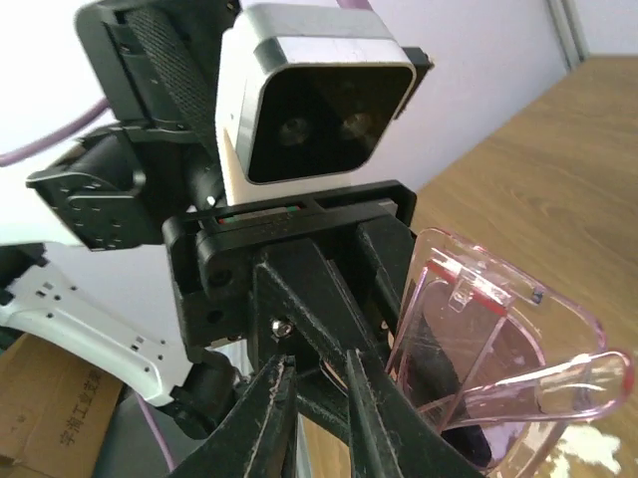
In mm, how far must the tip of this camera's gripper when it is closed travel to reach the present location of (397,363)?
22

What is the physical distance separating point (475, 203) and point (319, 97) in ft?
1.772

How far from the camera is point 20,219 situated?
256 mm

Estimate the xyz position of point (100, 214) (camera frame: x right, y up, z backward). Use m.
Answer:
(-0.124, 0.015, -0.218)

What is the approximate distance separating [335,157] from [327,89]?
0.029 metres

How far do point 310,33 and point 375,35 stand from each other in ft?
0.062

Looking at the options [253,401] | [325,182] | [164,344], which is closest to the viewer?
[253,401]

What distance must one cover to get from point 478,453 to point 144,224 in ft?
0.630

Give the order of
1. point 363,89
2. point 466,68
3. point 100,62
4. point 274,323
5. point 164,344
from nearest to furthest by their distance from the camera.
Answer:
1. point 363,89
2. point 274,323
3. point 100,62
4. point 164,344
5. point 466,68

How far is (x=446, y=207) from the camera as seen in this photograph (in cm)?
61.9

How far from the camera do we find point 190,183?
0.216m

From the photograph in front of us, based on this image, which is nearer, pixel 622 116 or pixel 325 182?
pixel 325 182

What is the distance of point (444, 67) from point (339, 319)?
67.0 centimetres

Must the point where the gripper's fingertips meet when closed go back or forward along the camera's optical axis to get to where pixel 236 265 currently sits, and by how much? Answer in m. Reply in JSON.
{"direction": "forward", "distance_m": 0.029}

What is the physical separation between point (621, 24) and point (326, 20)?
2.355 feet

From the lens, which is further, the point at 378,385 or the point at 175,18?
the point at 175,18

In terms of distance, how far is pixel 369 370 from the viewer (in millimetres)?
81

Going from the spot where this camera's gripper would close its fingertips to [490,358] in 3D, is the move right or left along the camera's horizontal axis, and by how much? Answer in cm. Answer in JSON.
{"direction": "right", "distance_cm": 3.5}

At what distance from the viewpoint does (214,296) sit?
0.128 metres

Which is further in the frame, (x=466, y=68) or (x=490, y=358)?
(x=466, y=68)

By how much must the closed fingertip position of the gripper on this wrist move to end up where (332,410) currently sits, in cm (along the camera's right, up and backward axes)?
(0.3, -2.2, -3.0)

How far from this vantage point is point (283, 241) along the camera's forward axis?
5.02 inches

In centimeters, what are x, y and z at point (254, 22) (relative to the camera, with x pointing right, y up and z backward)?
(-1.5, 5.1, -9.0)

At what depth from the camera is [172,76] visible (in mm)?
160

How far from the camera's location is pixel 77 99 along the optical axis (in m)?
0.559

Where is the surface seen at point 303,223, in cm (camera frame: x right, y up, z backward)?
(-0.6, 0.6, -13.4)

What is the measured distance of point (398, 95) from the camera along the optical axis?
107mm
